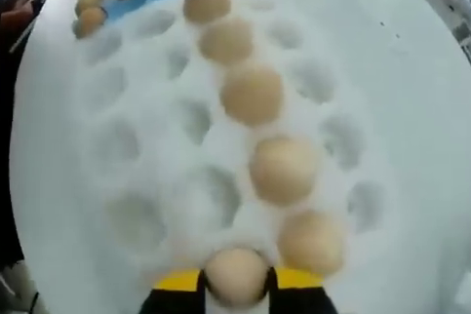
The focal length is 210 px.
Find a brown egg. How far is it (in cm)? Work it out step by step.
Location: (284, 169)
Edges: (273, 203), (292, 138)
Size in the image = √((292 − 273)² + (203 − 138)²) = 68 px
True size ≈ 4.0 cm
Distance from the camera = focal length × true size ÷ size in the image = 210 × 4.0 ÷ 68 = 12.4 cm
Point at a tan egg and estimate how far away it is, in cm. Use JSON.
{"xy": [309, 237], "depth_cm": 11.4}
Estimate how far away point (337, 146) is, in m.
0.139
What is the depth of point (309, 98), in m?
0.137
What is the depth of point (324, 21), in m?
0.178
